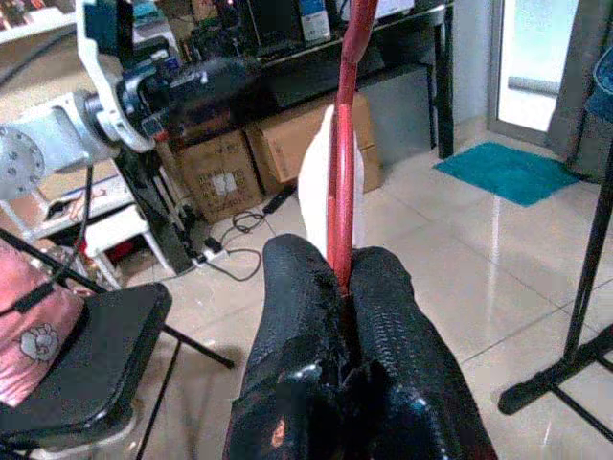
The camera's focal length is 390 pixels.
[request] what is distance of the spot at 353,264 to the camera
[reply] The camera is 3.5 inches from the spot at 353,264.
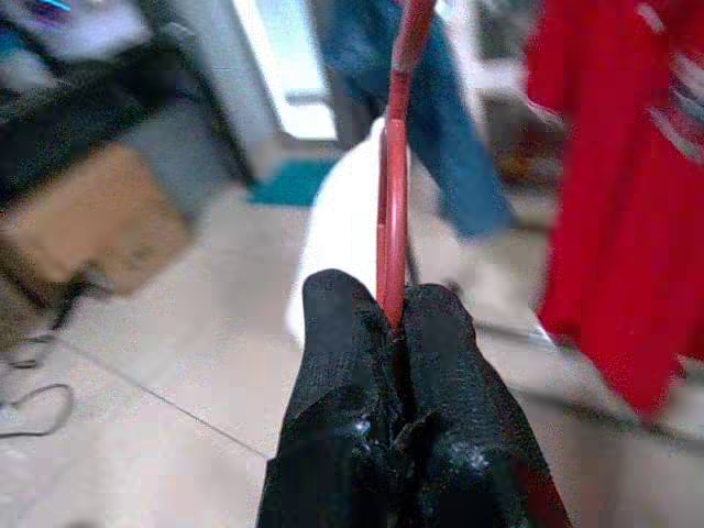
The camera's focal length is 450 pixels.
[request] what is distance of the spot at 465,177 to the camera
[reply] The camera is 20.3 inches from the spot at 465,177.
